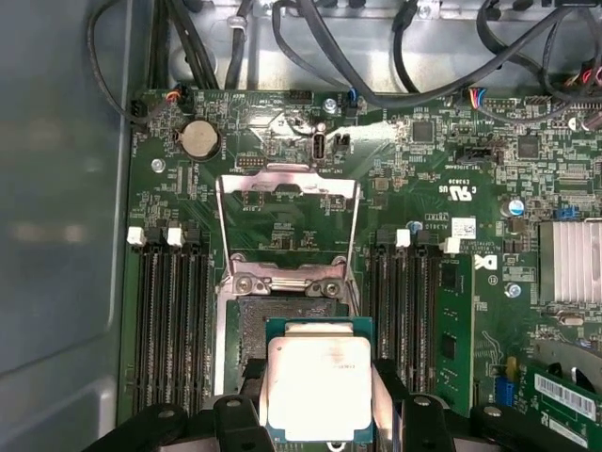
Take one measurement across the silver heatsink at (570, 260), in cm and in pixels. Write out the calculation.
True size ≈ 4.0 cm
Edge pixels: (570, 222), (570, 302)
Size in the image = 302 − 222 = 80 px
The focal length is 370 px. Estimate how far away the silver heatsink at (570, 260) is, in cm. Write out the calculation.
Depth = focal length × true size / size in the image = 370 × 4.0 / 80 = 18.5 cm
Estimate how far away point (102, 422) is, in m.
0.19
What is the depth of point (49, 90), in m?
0.14
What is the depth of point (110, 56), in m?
0.19
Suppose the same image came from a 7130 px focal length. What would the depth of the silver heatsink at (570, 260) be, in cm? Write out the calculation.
Depth = focal length × true size / size in the image = 7130 × 4.0 / 80 = 356.5 cm
